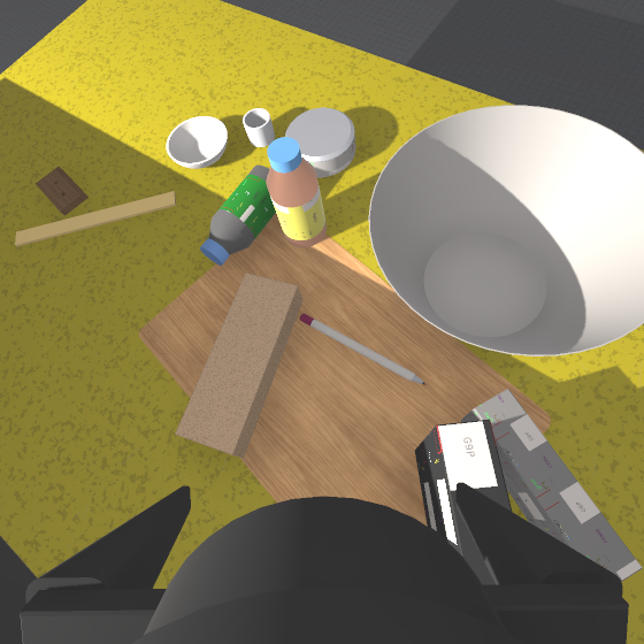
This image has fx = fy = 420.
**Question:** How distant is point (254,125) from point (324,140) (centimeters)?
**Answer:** 11.8

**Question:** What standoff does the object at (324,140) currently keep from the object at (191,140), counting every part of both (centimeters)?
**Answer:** 7.7

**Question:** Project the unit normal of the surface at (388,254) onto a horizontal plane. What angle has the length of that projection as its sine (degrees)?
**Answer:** 65

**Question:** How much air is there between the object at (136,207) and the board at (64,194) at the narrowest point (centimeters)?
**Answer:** 0.9

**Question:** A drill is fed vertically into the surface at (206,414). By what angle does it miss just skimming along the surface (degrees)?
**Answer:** 90

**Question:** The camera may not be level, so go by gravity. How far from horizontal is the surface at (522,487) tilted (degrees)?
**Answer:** 89

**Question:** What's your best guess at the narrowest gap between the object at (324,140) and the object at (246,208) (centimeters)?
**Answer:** 4.2

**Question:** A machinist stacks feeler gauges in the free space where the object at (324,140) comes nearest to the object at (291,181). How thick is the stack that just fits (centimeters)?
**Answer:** 4.7

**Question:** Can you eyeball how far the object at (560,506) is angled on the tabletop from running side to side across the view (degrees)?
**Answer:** 62

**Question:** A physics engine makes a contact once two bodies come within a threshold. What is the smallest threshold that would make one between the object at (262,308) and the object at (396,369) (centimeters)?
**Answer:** 0.5

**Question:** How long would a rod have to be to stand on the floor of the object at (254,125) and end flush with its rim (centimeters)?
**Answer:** 2.8

